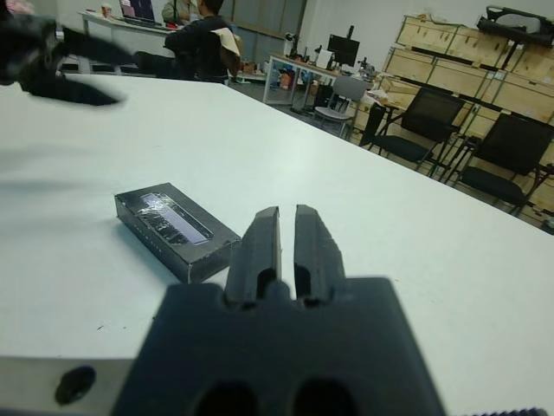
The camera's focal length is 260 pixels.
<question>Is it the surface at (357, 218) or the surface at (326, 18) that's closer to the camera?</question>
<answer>the surface at (357, 218)</answer>
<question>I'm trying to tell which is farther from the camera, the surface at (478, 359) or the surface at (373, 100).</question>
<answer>the surface at (373, 100)</answer>
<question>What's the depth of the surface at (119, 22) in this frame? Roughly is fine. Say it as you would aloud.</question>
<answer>two hundred four centimetres</answer>
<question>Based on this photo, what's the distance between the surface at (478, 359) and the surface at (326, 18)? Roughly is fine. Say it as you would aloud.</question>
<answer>five hundred seven centimetres</answer>
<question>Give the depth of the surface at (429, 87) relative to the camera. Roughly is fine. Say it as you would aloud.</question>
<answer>two hundred thirty-eight centimetres</answer>
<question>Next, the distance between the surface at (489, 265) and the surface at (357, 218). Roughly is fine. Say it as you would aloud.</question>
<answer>eighteen centimetres</answer>
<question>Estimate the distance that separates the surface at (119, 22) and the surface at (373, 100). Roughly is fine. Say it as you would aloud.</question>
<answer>two hundred twenty-four centimetres</answer>
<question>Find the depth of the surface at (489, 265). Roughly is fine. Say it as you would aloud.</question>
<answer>thirty-four centimetres</answer>
